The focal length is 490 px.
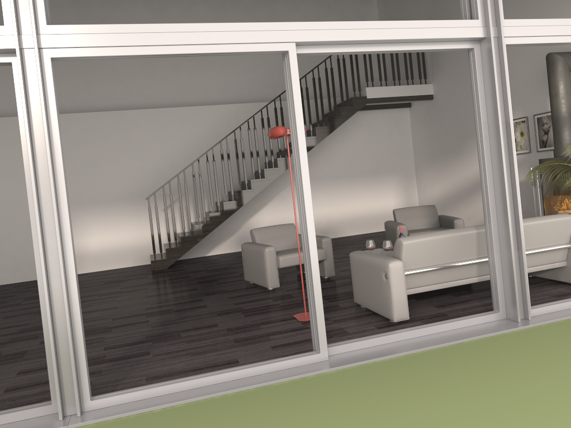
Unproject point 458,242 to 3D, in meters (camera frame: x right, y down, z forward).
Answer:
(1.50, 0.41, 4.29)

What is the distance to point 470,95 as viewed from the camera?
9.06 m

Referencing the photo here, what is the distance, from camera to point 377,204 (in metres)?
10.9

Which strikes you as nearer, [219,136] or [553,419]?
[553,419]

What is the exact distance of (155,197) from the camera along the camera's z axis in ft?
28.5

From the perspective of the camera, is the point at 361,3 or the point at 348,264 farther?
the point at 361,3

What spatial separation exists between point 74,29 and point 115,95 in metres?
7.84

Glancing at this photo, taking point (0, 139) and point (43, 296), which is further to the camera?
point (0, 139)

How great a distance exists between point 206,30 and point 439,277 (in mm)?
2827

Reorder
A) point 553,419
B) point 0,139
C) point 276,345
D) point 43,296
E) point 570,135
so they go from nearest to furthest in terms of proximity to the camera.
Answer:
point 553,419, point 43,296, point 276,345, point 570,135, point 0,139

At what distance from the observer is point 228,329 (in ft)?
14.8

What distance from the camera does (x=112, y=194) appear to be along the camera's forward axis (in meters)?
9.42

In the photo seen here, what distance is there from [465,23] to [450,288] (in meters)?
2.70

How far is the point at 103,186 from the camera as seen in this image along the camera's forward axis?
369 inches

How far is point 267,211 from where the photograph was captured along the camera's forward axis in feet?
33.6

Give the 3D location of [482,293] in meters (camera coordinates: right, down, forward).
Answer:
(1.92, 0.96, 4.80)

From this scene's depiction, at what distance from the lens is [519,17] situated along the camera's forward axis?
25.4 feet

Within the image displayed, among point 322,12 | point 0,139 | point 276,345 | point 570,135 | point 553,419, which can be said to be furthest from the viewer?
point 322,12

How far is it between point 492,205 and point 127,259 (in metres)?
7.37

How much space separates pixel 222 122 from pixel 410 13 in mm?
4729

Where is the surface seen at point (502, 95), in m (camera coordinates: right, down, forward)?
(1.68, -0.77, 3.83)

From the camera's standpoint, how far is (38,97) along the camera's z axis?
9.62 feet

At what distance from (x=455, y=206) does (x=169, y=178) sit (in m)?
5.70
